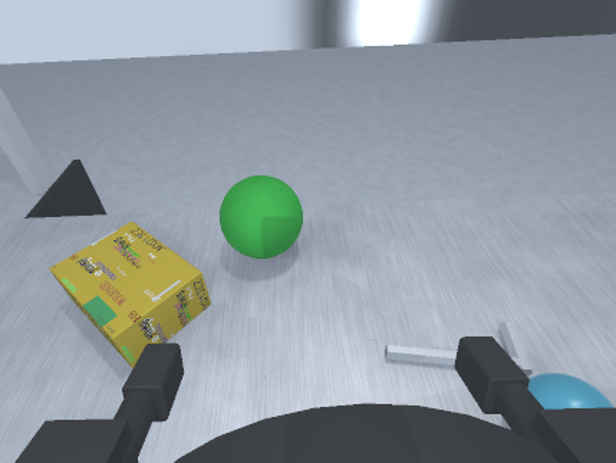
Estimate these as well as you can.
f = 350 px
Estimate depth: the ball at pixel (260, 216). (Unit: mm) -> Approximately 248 millimeters.
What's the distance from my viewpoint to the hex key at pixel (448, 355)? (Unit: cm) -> Its depth is about 22.0 centimeters.
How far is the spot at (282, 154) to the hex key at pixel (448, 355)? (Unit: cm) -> Around 215.9 centimeters.
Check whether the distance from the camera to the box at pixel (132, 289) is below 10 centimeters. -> no
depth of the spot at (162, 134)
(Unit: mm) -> 2517 millimeters, roughly.
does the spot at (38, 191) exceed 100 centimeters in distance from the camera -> yes
